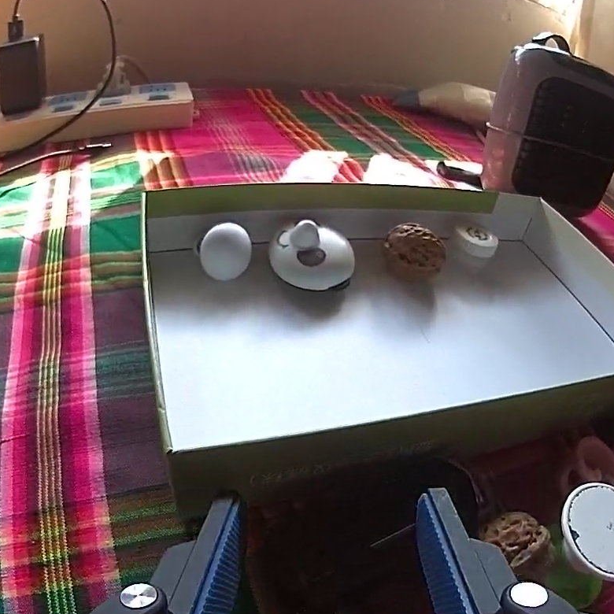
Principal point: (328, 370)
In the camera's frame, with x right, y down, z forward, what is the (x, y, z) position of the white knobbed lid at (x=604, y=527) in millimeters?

(82, 45, 125)

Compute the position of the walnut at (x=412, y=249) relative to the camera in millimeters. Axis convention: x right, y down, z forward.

(39, -61, 225)

